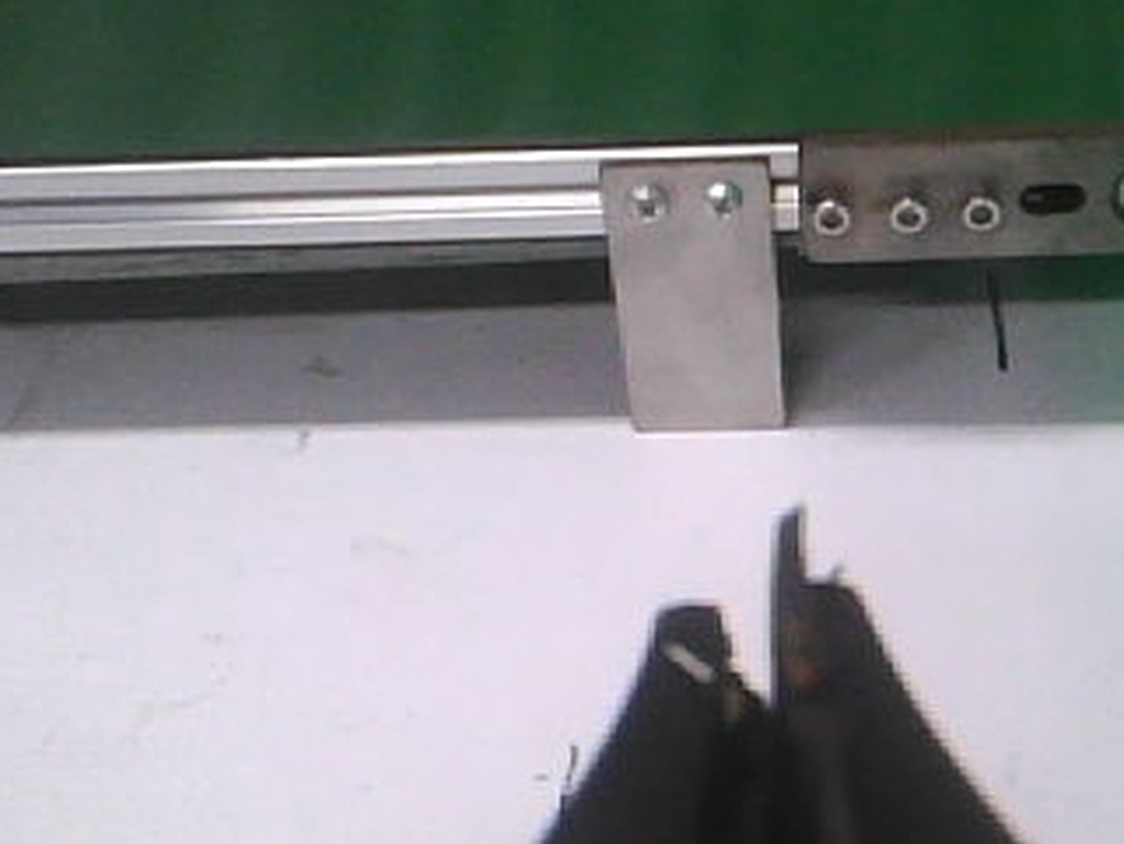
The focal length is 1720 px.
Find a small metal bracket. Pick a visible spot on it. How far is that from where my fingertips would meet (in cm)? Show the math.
Where the fingertips would meet: at (775, 730), depth ≈ 11.7 cm
Small metal bracket: at (684, 218), depth ≈ 33.8 cm
Forward = object depth - fingertip depth = 33.8 - 11.7 = 22.1 cm
Right of the fingertips ≈ -1.2 cm
Down from the fingertips ≈ -4.0 cm
Distance = √(forward² + right² + down²) = √(22.1² + (-1.2)² + (-4.0)²) = 22.5 cm
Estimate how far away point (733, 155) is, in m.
0.333
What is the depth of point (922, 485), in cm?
35.2
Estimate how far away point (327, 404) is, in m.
0.386
